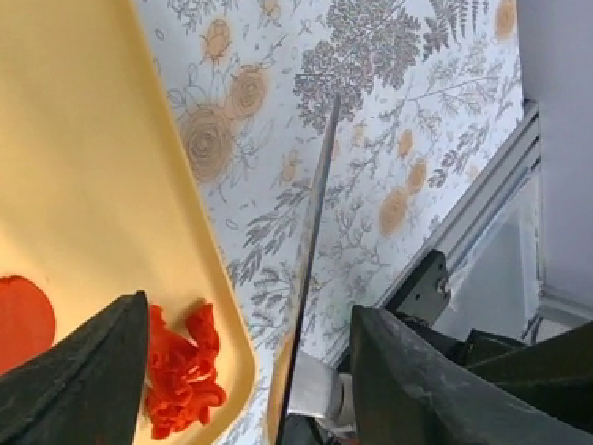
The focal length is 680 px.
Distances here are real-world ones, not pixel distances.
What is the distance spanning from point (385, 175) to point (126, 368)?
1.458ft

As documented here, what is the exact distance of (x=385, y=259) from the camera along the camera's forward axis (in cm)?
56.6

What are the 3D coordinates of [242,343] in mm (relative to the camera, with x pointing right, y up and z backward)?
(-35, -77, -432)

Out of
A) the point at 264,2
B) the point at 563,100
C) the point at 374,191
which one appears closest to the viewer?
the point at 264,2

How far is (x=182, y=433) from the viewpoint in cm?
41.8

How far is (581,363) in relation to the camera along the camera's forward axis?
8.42 inches

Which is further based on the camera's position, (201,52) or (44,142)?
(201,52)

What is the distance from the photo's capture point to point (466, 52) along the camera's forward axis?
0.580 meters

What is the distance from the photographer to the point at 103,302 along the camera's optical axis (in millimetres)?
346

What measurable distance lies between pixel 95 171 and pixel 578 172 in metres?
0.586

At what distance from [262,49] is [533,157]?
45.0cm

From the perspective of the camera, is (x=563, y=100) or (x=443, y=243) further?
(x=563, y=100)

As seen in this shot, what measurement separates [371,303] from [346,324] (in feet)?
0.117

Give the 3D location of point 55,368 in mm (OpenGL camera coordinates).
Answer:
(-36, -22, -99)

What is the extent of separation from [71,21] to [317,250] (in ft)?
0.818

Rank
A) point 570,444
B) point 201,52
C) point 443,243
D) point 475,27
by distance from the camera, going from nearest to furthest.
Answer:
1. point 570,444
2. point 201,52
3. point 475,27
4. point 443,243

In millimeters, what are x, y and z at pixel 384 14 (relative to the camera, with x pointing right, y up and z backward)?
(60, 144, -476)

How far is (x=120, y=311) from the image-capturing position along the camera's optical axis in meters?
0.133

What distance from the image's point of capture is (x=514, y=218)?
2.450ft

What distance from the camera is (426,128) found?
562 mm

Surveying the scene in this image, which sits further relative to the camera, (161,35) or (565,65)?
(565,65)

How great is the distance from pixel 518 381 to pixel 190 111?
218 millimetres

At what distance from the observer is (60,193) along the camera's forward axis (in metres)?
0.312
